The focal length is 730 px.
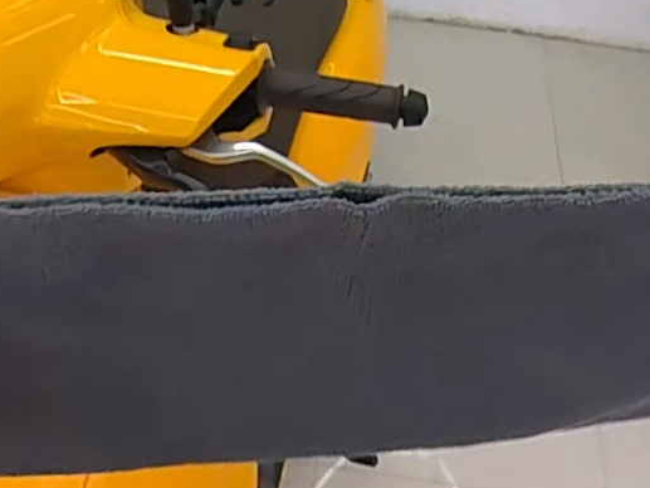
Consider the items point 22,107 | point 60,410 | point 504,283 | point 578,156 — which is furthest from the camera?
point 578,156

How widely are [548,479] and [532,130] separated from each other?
147.1 centimetres

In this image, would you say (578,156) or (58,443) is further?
(578,156)

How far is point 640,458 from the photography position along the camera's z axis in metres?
1.416

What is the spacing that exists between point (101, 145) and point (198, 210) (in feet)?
1.243

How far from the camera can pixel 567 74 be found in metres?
2.406

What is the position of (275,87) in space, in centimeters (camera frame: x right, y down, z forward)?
(-3.9, -12.5, 58.2)

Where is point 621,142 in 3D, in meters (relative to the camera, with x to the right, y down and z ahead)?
(0.965, -0.331, 2.352)

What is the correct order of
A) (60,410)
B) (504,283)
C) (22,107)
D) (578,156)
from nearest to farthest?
(504,283)
(60,410)
(22,107)
(578,156)

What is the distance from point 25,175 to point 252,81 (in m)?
0.200

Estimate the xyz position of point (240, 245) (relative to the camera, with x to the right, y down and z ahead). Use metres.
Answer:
(-0.030, 0.000, 0.262)

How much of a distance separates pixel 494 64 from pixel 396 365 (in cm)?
240.4

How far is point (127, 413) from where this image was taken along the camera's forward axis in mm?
328

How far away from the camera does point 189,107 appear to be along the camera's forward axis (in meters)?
0.571

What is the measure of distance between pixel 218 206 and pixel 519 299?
0.133 m

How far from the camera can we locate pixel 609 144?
7.695 ft

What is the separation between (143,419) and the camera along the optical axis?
331mm

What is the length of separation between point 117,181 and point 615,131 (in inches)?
82.94

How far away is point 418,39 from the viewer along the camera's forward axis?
2567 mm

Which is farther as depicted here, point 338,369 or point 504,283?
point 338,369

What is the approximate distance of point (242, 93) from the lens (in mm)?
571

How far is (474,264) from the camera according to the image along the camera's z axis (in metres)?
0.279

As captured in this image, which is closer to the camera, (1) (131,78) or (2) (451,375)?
(2) (451,375)
